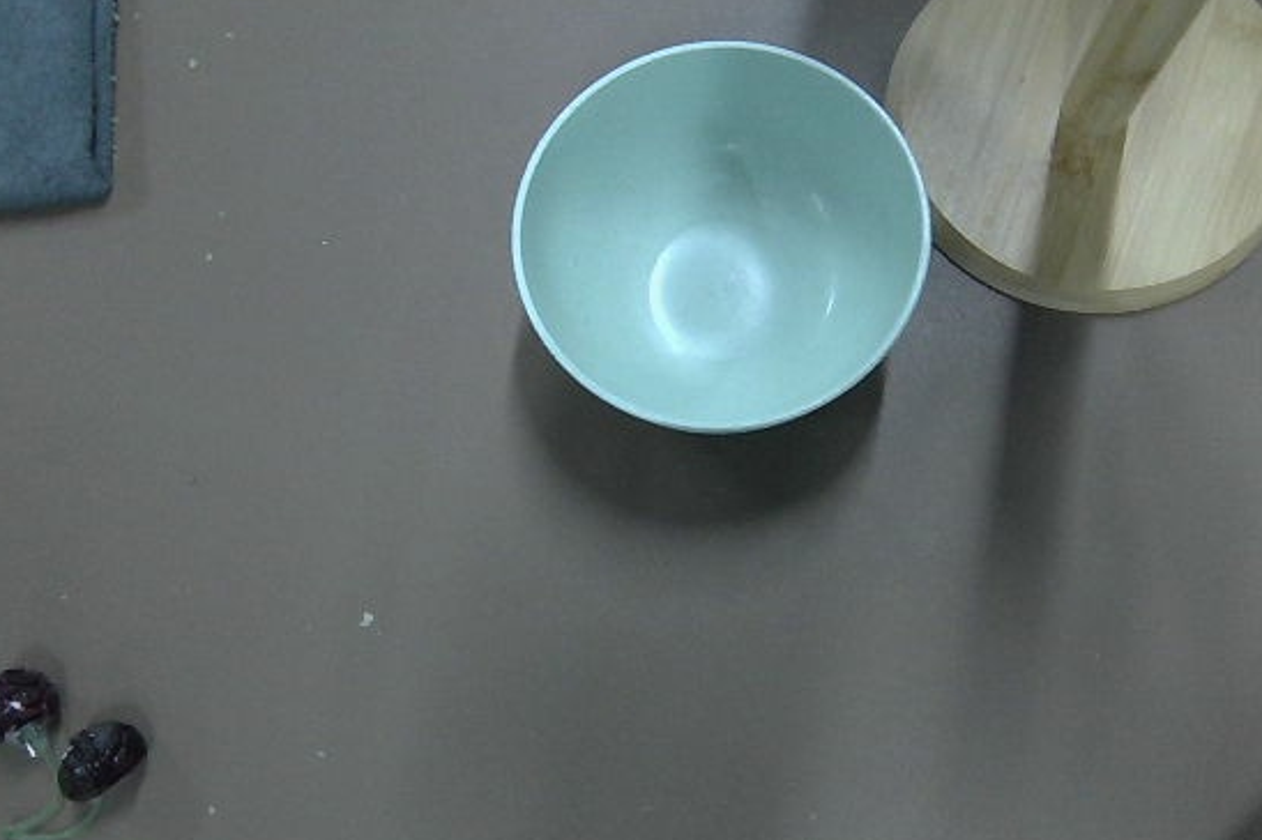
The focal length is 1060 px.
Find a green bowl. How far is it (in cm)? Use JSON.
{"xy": [721, 210], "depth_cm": 38.8}
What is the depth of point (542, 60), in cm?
41.9
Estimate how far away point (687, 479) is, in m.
0.382
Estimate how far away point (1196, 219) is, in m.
0.375
